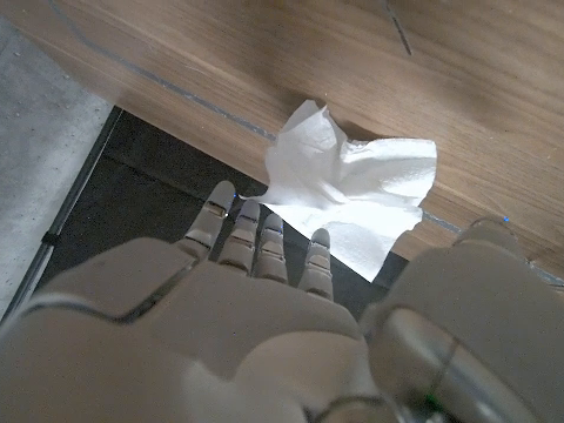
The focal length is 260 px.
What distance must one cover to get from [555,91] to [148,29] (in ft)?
1.013

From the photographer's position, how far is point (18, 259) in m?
0.635

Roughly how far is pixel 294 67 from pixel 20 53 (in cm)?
57.0

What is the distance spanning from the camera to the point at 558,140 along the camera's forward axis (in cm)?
13.7

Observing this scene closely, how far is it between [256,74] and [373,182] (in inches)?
5.19

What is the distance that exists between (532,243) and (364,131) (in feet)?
0.655

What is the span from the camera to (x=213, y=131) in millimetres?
428

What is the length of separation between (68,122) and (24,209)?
0.200 metres

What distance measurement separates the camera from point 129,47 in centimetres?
31.2

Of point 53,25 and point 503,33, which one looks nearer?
point 503,33

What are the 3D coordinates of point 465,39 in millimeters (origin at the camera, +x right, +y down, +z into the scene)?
(87, -74, 120)

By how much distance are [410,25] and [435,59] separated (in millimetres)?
22

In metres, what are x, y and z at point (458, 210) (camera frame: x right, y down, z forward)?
(0.182, 0.000, 0.258)

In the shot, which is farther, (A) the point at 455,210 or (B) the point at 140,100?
(B) the point at 140,100

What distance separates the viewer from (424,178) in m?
0.203

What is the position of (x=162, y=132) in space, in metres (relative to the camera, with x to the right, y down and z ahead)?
(-0.280, -0.172, 0.643)

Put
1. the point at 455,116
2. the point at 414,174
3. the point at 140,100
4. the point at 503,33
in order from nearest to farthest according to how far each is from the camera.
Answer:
1. the point at 503,33
2. the point at 455,116
3. the point at 414,174
4. the point at 140,100

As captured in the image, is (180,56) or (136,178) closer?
(180,56)

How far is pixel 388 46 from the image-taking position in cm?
14.3

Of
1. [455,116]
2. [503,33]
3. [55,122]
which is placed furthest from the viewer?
[55,122]

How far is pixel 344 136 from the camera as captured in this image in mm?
223

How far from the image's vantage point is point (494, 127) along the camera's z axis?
15.2 cm

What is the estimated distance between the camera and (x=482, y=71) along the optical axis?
5.03 inches
